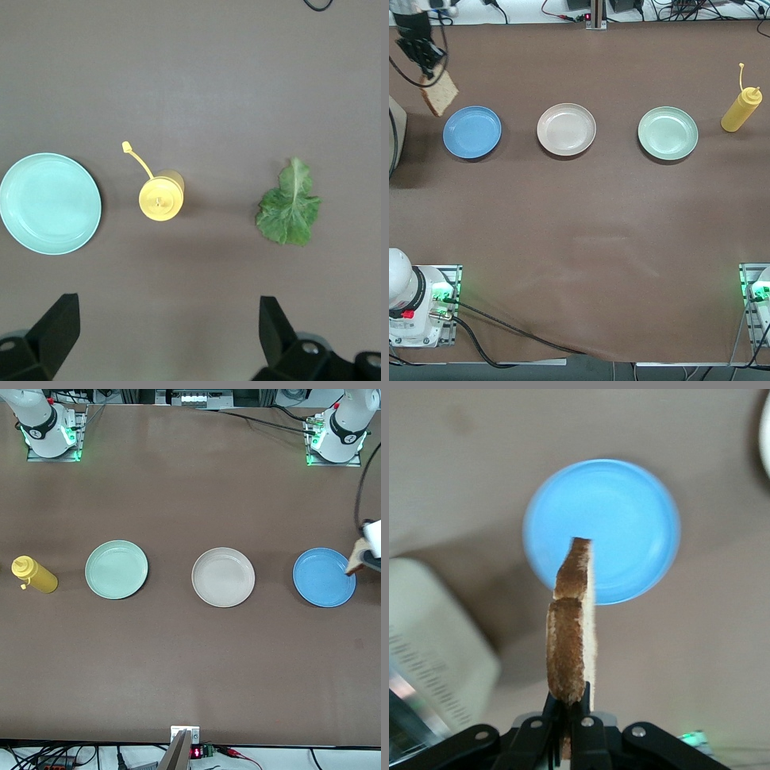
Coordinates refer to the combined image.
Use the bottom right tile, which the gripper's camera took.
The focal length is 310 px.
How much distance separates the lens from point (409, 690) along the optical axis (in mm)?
330

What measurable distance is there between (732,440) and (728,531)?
11.8cm

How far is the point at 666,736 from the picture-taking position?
0.346 feet

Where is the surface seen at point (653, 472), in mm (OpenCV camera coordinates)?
(96, -139, 396)

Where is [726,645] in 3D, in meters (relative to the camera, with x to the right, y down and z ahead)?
(0.246, 0.111, 0.503)

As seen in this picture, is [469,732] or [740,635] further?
[740,635]

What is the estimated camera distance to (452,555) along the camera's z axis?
0.45 m

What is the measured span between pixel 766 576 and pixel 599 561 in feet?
0.83

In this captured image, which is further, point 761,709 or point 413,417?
point 761,709

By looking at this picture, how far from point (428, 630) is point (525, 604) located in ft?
0.46

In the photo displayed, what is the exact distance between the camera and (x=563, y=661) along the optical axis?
130 millimetres

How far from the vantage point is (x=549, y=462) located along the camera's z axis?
0.40 metres

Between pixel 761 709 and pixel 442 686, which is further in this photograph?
pixel 761 709

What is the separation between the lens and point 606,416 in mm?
372

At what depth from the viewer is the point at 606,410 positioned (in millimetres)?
370

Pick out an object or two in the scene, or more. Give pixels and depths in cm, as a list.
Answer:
- slice (571, 626): 13.5 cm

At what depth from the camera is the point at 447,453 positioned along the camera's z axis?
394 millimetres

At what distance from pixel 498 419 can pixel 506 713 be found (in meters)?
0.49
